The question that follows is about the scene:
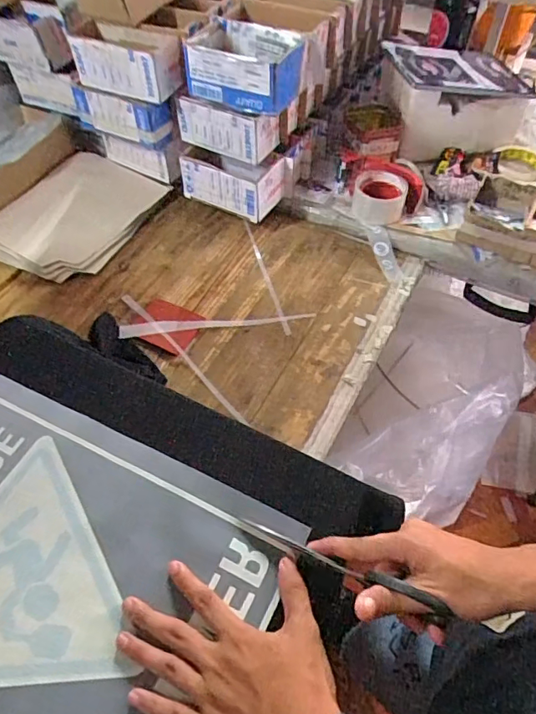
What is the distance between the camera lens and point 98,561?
444mm

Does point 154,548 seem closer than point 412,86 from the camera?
Yes

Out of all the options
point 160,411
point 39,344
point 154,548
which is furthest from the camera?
point 39,344

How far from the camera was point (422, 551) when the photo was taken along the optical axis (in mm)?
380

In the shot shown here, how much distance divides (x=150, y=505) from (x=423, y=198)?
26.20 inches

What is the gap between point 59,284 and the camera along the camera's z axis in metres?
0.821

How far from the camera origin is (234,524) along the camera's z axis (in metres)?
0.458

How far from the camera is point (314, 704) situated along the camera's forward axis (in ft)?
1.132

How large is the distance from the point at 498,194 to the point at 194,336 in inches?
21.45

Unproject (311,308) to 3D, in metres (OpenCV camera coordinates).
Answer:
(0.067, -0.075, 0.781)

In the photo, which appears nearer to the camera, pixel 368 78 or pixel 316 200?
pixel 316 200

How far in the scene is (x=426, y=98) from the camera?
0.860m

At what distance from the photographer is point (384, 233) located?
839mm

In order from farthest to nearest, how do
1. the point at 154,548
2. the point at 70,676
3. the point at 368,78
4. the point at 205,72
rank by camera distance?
the point at 368,78, the point at 205,72, the point at 154,548, the point at 70,676

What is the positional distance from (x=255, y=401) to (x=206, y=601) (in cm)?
30.9

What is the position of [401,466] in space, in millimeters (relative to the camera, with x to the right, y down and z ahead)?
(230, 190, 883)

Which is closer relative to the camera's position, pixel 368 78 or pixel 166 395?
pixel 166 395

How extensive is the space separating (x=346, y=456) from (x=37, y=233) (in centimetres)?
63.3

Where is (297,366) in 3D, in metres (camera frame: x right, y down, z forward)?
(0.042, 0.013, 0.716)

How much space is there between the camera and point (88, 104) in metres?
0.835

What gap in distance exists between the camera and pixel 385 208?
83.4 cm

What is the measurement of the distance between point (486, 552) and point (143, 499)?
0.294m

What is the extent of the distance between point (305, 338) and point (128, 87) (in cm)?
47.9
